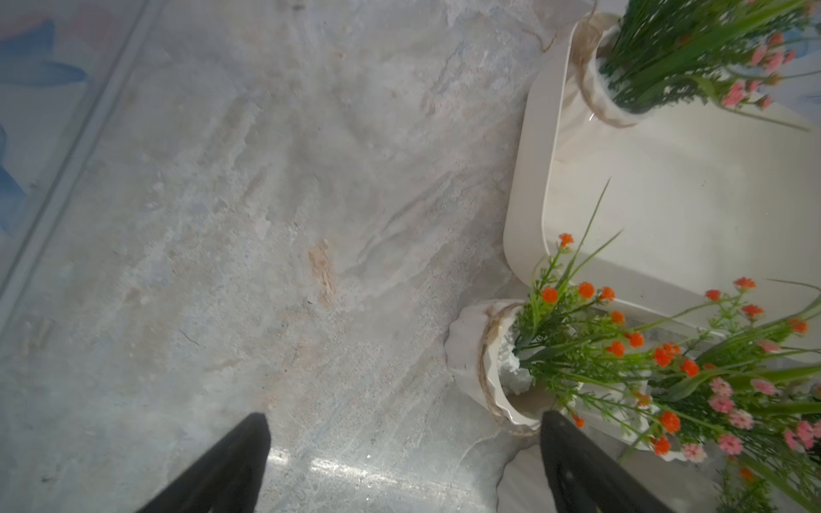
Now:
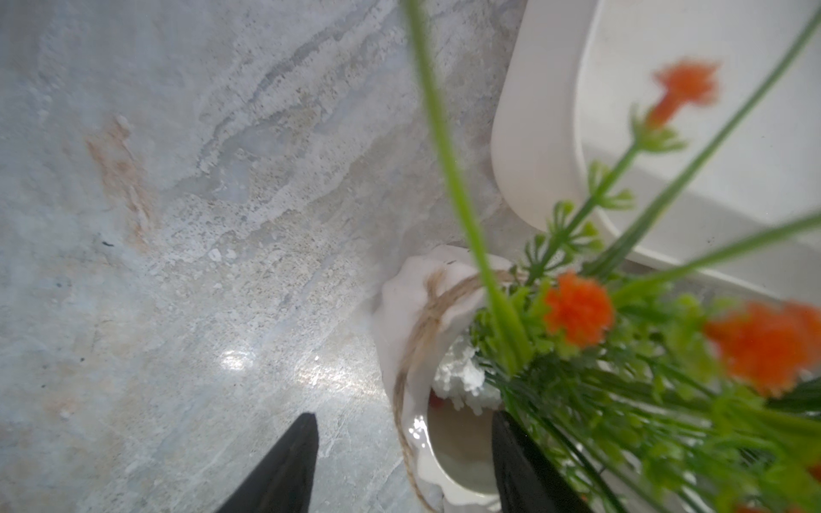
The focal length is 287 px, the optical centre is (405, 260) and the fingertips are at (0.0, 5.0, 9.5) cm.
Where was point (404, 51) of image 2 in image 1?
[455, 203]
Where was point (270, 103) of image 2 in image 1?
[392, 230]
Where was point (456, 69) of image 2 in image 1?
[481, 210]
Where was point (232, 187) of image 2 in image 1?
[372, 271]
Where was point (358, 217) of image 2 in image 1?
[435, 286]
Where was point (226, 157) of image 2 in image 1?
[371, 256]
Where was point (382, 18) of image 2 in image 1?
[444, 189]
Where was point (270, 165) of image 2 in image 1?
[391, 260]
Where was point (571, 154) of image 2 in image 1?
[542, 246]
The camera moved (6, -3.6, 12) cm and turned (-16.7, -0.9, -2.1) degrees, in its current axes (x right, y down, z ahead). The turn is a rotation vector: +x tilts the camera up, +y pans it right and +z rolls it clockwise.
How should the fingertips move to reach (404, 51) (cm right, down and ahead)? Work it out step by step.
Same point in image 1: (455, 203)
Lens distortion: small
Corrected for the turn = (455, 203) rotated by (16.7, 0.9, 2.1) degrees = (469, 110)
Parallax in x = 469 − 404 = 65 px
Pixels from centre = 469 − 405 = 64 px
Depth = (focal length × move right − pixels from centre × move ahead) / parallax = (287 × 6 − 64 × 12) / 65 = (1722 − 768) / 65 = 954 / 65 = 14.7 cm
Right of the camera ≈ 0.0 cm
Down from the camera ≈ -10.1 cm
From the fingertips = (right, down, depth) − fingertips = (0.0, -10.1, 14.7) − (0.0, 5.0, 9.5) = (0.0, -15.1, 5.2) cm
If I closed now, would that point be between the fingertips? no
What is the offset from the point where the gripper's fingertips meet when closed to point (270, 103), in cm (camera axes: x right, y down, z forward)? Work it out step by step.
Same point in image 1: (392, 230)
Lens distortion: small
Corrected for the turn = (392, 230) rotated by (16.7, 0.9, 2.1) degrees = (399, 140)
Parallax in x = 399 − 270 = 129 px
Pixels from centre = 399 − 405 = -6 px
Depth = (focal length × move right − pixels from centre × move ahead) / parallax = (287 × 6 − (-6) × 12) / 129 = (1722 − (-72)) / 129 = 1794 / 129 = 13.9 cm
Right of the camera ≈ -6.5 cm
Down from the camera ≈ -7.1 cm
From the fingertips = (right, down, depth) − fingertips = (-6.5, -7.1, 13.9) − (0.0, 5.0, 9.5) = (-6.5, -12.1, 4.4) cm
If I closed now, would that point be between the fingertips? no
